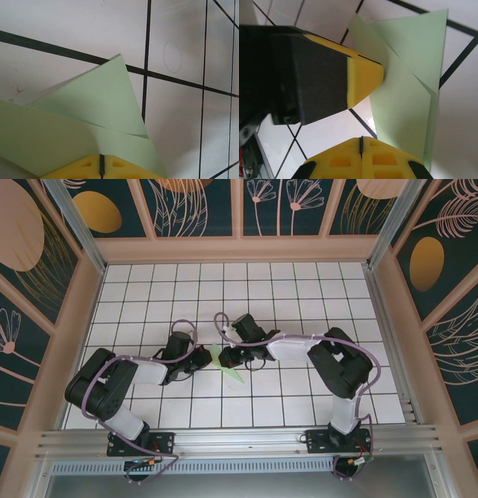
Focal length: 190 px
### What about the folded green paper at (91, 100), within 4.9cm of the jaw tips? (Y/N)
Y

